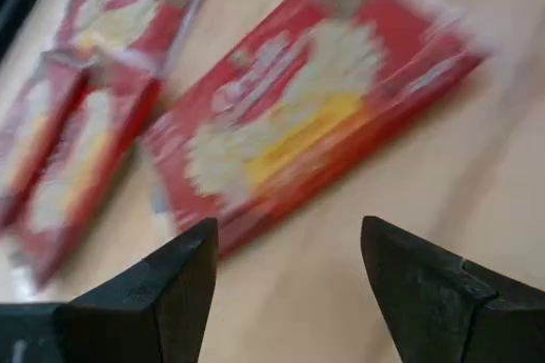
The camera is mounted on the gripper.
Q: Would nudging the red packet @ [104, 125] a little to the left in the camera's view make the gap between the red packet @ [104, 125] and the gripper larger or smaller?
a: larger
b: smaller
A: a
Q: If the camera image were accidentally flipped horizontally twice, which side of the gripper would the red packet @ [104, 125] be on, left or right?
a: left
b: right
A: a
